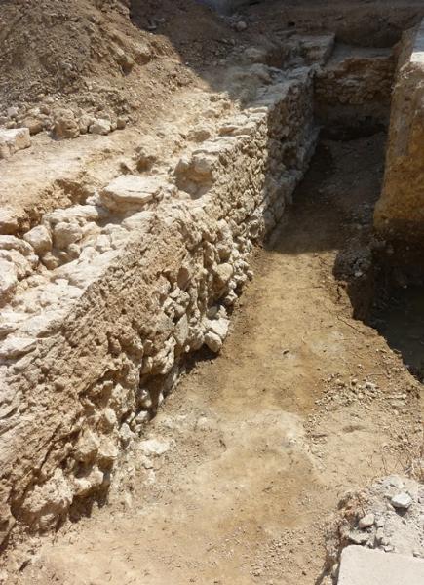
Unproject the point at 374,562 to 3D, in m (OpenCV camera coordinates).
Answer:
(0.79, 1.31, 2.51)

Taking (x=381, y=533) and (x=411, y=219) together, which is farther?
(x=411, y=219)

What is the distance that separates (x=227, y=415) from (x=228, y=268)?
5.64 feet

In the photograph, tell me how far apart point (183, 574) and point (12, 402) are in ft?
5.11

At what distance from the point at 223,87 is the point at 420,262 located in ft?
11.6

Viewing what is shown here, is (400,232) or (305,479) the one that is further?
(400,232)

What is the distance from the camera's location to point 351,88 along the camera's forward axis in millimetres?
8539

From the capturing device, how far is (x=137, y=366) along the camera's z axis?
4.28 m

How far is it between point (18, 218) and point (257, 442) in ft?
9.00

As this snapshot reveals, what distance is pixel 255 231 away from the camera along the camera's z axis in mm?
6520

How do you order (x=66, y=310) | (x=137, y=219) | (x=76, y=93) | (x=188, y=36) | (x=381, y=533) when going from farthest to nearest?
1. (x=188, y=36)
2. (x=76, y=93)
3. (x=137, y=219)
4. (x=66, y=310)
5. (x=381, y=533)

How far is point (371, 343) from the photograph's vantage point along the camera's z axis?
524 cm

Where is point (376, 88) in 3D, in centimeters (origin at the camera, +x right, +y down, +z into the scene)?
(273, -338, 853)

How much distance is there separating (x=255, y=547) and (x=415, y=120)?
4706 mm

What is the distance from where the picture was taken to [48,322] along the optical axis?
3.37 metres

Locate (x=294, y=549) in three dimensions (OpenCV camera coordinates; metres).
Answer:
(0.56, 1.74, 3.49)

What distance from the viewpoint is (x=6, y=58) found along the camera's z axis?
6176mm

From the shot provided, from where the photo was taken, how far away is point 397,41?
29.8 feet

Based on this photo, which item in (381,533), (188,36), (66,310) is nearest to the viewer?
(381,533)

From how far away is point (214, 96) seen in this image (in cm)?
678

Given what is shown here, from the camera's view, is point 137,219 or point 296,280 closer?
point 137,219

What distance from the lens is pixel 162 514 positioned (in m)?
3.76

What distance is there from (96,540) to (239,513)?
40.4 inches
